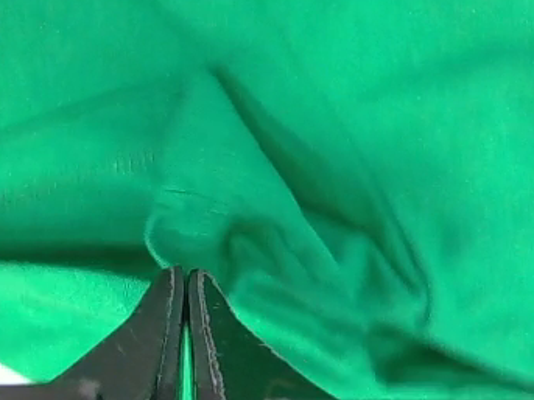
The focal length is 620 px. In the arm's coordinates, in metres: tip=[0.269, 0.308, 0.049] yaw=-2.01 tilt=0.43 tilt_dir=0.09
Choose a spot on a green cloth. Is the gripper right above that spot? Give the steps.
Green cloth: pixel (354, 72)
Going straight down, the gripper lands at: (207, 231)
Offset right in the picture ≈ 0.034 m
Offset up in the picture ≈ 0.047 m
Picture right, in the arm's axes = (cos(yaw), sin(yaw)) = (cos(-2.01), sin(-2.01)) = (-0.425, -0.905)
Picture up, in the arm's axes = (-sin(yaw), cos(yaw)) = (0.905, -0.425)
Move = offset right × picture right + offset up × picture up = 0.034 × (-0.425, -0.905) + 0.047 × (0.905, -0.425) = (0.028, -0.051) m
Target = tip + move = (0.269, 0.308) + (0.028, -0.051) = (0.297, 0.257) m
Distance to move = √(0.028² + (-0.051)²) = 0.058 m
Lined up (within 0.02 m)? 0.058 ≥ 0.02, so no
